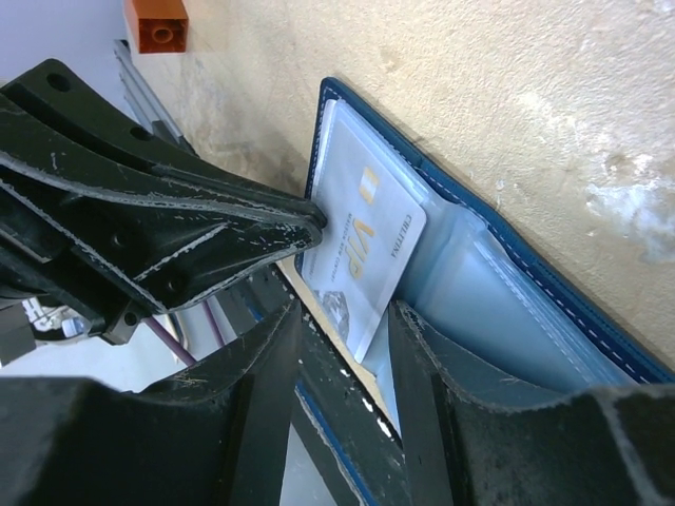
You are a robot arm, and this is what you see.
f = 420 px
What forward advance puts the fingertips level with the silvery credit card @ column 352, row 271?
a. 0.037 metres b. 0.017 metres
b. 0.017 metres
